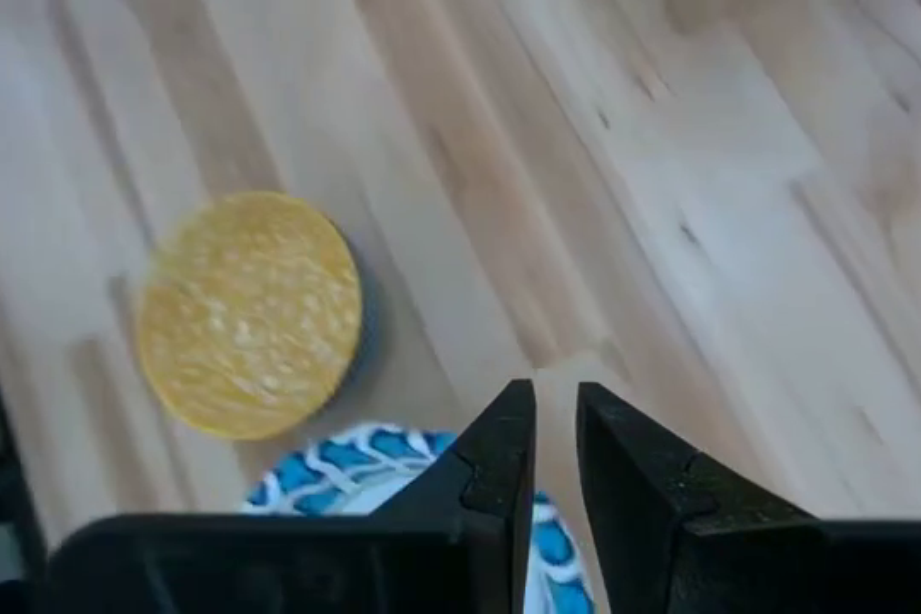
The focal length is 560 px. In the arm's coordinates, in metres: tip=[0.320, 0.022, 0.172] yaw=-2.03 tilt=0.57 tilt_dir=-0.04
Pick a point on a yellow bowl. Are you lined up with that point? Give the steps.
Yellow bowl: at (249, 309)
Going straight down, the gripper lands at: (616, 402)
Error right in the picture: about -0.189 m
Error up in the picture: about 0.047 m
Picture right, in the arm's axes = (cos(yaw), sin(yaw)) = (cos(-2.03), sin(-2.03)) = (-0.443, -0.896)
Picture up, in the arm's axes = (-sin(yaw), cos(yaw)) = (0.896, -0.443)
Move = error right * picture right + error up * picture up = -0.189 * (-0.443, -0.896) + 0.047 * (0.896, -0.443) = (0.126, 0.149) m
Goal = tip + move = (0.320, 0.022) + (0.126, 0.149) = (0.446, 0.171) m
Length of the move = sqrt(0.126^2 + 0.149^2) = 0.195 m
Lined up (within 0.02 m)? 0.195 >= 0.02, so no
